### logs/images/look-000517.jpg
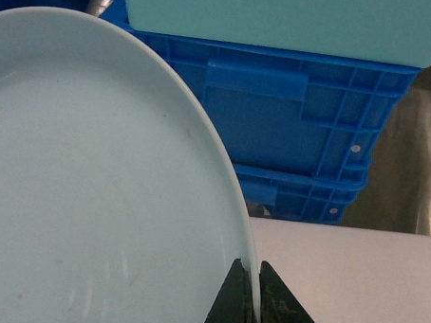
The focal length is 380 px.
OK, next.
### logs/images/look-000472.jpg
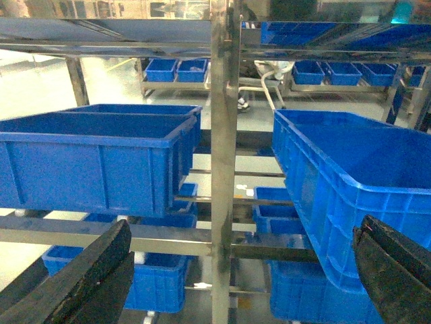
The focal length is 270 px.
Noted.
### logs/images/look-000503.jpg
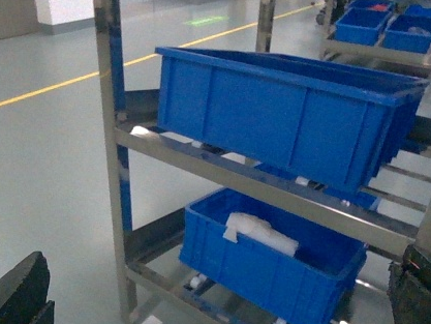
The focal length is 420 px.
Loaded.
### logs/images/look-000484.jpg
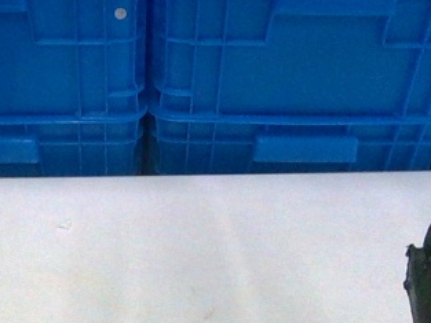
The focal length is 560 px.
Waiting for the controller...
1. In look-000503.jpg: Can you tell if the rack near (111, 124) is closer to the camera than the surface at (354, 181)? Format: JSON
{"result": false}
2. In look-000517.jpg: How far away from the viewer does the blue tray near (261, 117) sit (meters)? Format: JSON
{"result_m": 0.427}
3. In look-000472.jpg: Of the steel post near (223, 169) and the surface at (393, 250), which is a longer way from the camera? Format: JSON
{"result": "steel post near (223, 169)"}
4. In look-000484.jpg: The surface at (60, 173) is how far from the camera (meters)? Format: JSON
{"result_m": 0.552}
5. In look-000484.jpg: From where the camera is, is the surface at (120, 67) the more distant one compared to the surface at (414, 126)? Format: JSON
{"result": false}
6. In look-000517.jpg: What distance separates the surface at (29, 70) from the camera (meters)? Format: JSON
{"result_m": 0.141}
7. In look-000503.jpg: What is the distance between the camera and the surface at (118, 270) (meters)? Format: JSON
{"result_m": 1.121}
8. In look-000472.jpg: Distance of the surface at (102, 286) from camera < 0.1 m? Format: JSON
{"result": true}
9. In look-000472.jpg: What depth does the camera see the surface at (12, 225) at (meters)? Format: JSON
{"result_m": 0.548}
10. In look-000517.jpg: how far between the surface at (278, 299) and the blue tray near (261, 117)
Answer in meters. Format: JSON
{"result_m": 0.359}
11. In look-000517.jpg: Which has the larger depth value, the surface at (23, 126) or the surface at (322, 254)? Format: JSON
{"result": "surface at (322, 254)"}
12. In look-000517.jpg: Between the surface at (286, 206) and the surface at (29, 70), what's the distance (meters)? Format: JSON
{"result_m": 0.414}
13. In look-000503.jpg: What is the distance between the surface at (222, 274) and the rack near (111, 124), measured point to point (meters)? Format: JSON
{"result_m": 0.465}
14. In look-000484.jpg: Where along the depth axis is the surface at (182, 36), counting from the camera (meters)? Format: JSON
{"result_m": 0.502}
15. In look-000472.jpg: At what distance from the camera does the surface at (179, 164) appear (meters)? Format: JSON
{"result_m": 0.655}
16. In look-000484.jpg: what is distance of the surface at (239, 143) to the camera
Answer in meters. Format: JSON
{"result_m": 0.568}
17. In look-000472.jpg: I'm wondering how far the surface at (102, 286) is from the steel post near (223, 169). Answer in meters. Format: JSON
{"result_m": 0.357}
